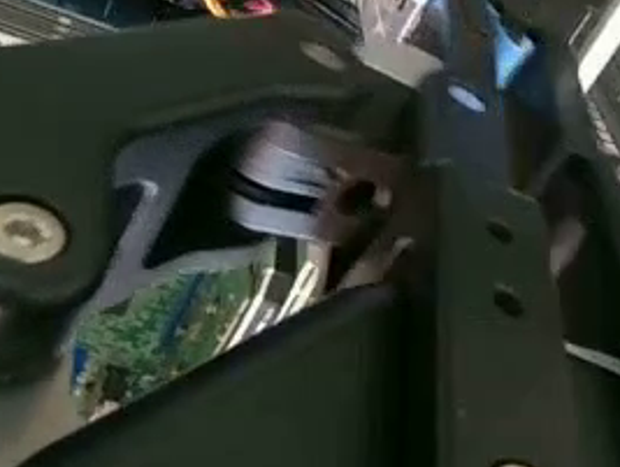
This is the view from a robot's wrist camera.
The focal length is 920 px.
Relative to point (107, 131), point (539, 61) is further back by 54 millimeters.
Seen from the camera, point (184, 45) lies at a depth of 101 millimeters.
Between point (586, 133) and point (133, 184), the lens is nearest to point (133, 184).
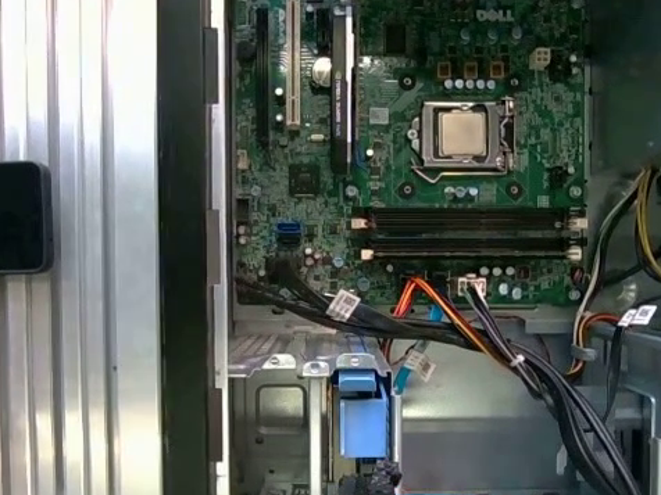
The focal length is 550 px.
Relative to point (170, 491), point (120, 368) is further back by 176 millimeters.
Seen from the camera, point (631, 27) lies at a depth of 348 millimeters.
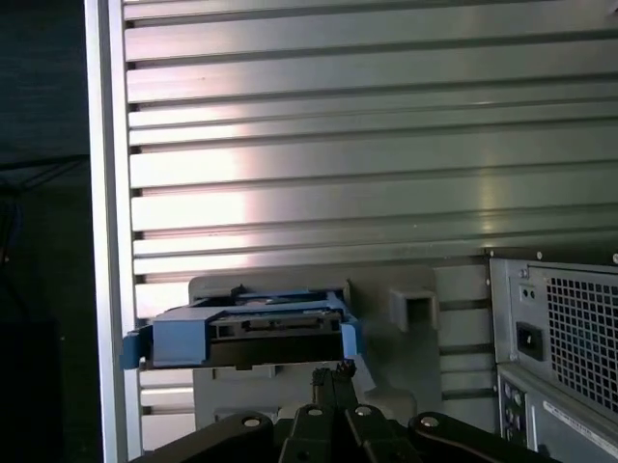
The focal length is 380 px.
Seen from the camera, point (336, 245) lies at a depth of 344 millimeters.
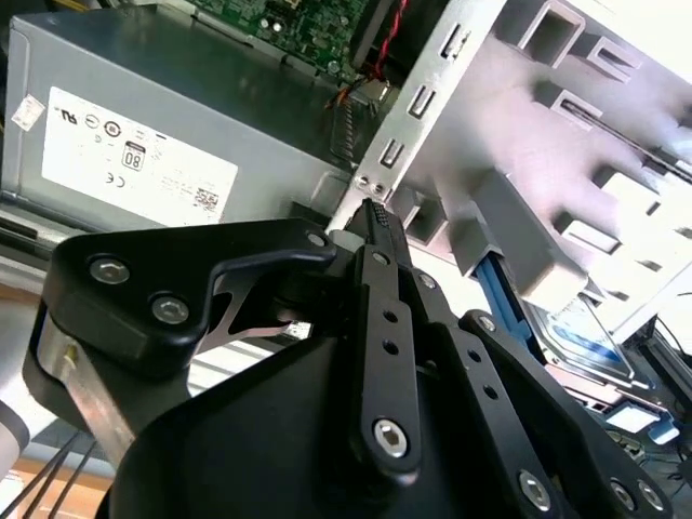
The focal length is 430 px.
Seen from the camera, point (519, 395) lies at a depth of 100 millimeters.
